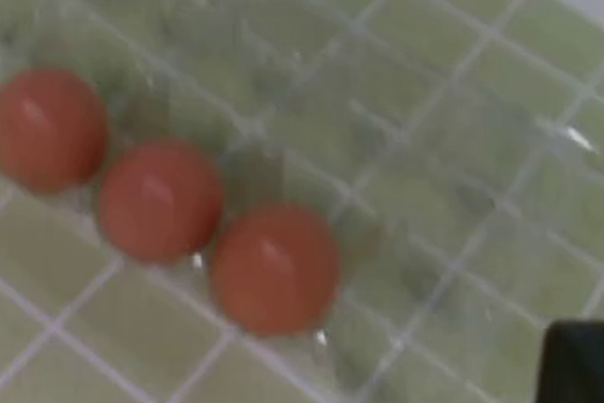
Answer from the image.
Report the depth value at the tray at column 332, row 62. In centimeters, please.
47.6 cm

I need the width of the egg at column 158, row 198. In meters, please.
0.043 m

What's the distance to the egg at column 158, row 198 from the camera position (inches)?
14.2 in

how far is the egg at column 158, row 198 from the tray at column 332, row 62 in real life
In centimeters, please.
14.6 cm

